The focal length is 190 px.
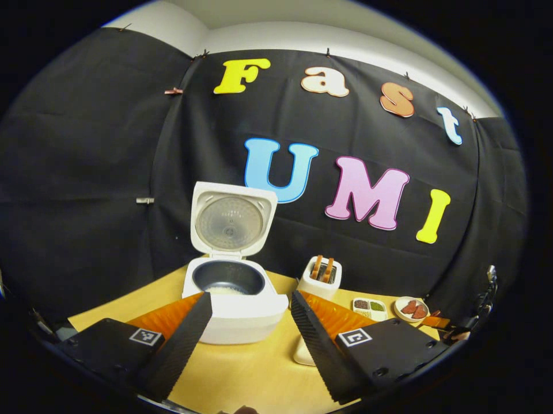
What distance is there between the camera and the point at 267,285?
441 millimetres

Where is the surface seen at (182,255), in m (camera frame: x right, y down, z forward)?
(-0.500, 0.297, 0.866)

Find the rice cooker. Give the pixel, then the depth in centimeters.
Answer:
(235,302), 29.8 centimeters

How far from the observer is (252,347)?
1.083ft

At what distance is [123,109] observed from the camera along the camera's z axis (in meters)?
0.499

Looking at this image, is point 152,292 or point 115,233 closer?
point 152,292

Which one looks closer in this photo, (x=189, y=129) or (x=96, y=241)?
(x=96, y=241)

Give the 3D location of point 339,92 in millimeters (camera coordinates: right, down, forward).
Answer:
(317, -603, 665)

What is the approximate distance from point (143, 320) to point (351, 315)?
13.6 centimetres

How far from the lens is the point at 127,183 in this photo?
65.6 centimetres

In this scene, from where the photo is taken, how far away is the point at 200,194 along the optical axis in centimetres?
44.0

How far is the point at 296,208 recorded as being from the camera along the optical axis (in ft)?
2.540

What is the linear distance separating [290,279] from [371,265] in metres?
0.376

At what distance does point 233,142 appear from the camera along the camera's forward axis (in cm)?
78.5

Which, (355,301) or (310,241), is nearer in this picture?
(355,301)

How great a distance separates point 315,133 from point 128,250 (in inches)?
43.97

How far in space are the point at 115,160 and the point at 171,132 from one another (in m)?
0.341

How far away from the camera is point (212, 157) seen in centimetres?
79.4
